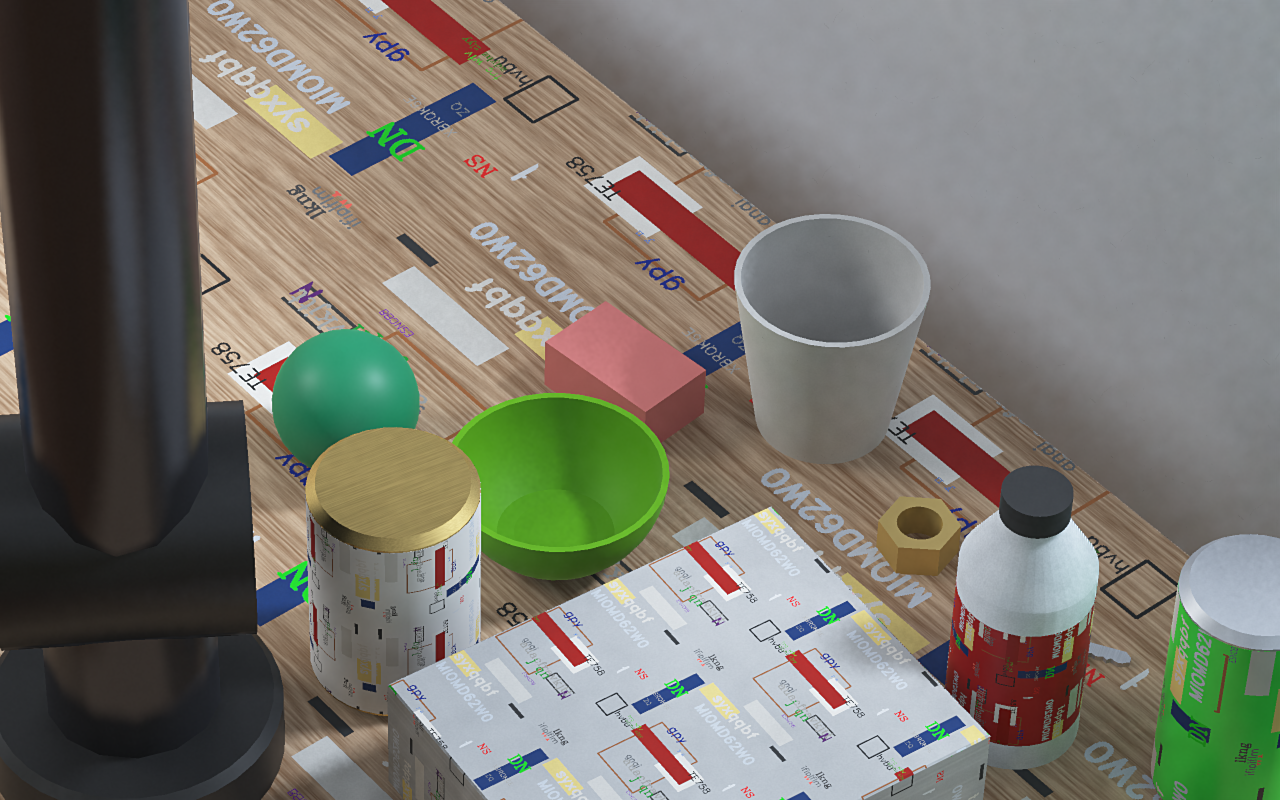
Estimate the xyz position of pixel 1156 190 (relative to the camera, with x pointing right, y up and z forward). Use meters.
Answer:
(0.243, 0.099, 2.275)

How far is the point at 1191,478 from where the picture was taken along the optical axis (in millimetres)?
2357

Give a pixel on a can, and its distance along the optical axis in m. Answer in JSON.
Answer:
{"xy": [390, 560], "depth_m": 2.013}

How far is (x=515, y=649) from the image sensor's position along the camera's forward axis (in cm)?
203.2

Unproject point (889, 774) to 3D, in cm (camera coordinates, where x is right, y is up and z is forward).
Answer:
(10.3, -15.4, 198.7)

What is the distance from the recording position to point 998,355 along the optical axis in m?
2.444

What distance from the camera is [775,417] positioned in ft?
7.188

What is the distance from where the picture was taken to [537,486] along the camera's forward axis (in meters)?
2.181

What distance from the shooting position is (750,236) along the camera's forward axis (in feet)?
7.594

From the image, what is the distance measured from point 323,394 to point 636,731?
9.62 inches

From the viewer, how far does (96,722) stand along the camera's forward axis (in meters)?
2.005

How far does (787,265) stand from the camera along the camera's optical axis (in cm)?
220.5

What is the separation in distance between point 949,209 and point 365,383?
15.75 inches

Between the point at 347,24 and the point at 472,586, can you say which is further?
the point at 347,24

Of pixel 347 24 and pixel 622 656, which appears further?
pixel 347 24

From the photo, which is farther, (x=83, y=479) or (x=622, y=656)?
(x=622, y=656)

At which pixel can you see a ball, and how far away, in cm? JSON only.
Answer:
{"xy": [341, 391], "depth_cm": 214.4}

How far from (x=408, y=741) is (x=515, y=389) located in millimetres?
263

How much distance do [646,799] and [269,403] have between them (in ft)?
1.130
